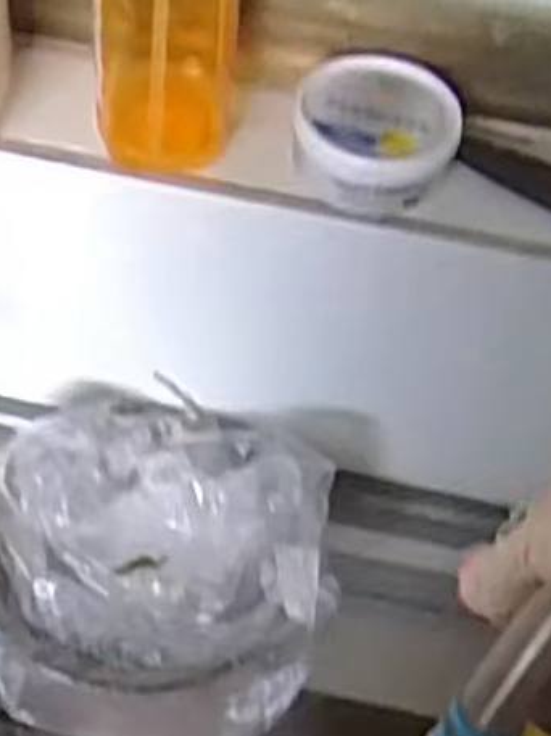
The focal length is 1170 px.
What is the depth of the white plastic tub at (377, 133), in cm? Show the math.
Edges: (291, 133), (463, 133)
True size ~ 9.3 cm
Apparent size = 463 - 291 = 172 px
Depth = focal length * true size / apparent size = 1170 * 9.3 / 172 = 63.3 cm
